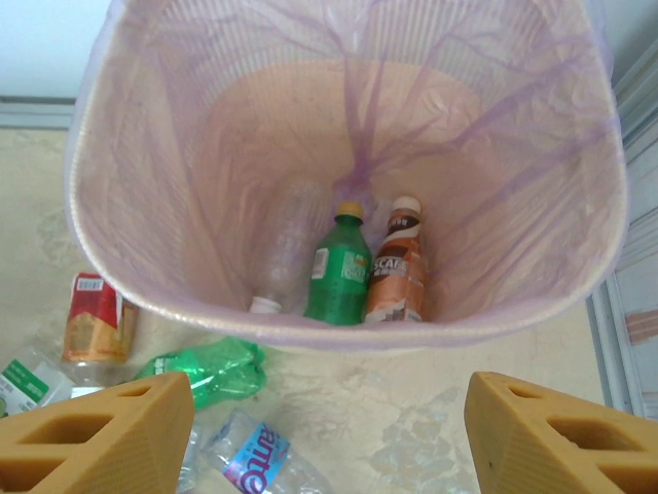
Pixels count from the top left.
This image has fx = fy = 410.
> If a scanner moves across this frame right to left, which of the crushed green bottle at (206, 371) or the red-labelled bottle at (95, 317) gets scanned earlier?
the crushed green bottle
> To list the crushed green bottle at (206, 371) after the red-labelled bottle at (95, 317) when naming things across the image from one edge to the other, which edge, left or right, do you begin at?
left
